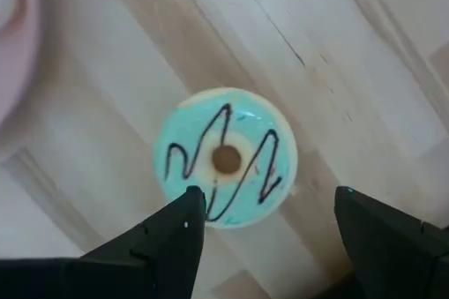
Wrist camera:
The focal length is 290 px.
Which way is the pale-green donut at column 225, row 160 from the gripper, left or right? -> left
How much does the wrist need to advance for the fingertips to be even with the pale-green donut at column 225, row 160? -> 0.050 meters
